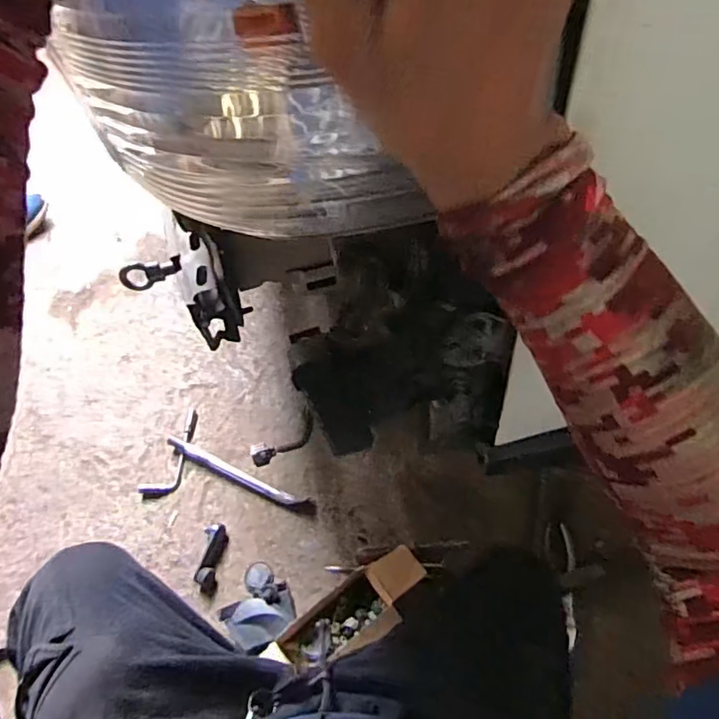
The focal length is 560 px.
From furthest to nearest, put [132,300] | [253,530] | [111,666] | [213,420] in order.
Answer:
[132,300] → [213,420] → [253,530] → [111,666]

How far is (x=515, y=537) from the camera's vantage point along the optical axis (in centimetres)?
94.1

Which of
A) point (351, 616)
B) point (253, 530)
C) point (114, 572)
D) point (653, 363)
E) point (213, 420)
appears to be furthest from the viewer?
point (213, 420)

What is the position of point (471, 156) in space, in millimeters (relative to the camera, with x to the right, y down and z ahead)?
(39, -70, 195)

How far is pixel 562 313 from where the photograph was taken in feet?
0.730

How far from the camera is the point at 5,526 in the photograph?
1.118 metres

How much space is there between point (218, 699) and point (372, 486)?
54.2 cm

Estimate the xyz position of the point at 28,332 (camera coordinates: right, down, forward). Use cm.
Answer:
(-80.3, -6.5, 138.4)

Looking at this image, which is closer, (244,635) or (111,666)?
(111,666)

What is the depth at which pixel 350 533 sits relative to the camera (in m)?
1.015

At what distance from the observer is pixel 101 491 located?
1.111 metres

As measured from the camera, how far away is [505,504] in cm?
96.0

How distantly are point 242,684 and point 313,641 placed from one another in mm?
353

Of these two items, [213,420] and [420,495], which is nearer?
[420,495]

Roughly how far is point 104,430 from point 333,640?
63.5 cm

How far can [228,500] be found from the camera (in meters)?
1.067

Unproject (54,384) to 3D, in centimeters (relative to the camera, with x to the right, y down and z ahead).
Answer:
(-70.5, 5.9, 132.0)

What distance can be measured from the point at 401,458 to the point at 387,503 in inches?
3.63

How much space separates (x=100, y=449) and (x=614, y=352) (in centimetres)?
114.2

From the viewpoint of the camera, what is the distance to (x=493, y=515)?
0.972 m

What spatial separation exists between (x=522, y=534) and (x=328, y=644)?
36.1cm

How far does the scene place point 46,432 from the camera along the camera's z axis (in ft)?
3.995

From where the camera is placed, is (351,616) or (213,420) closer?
(351,616)
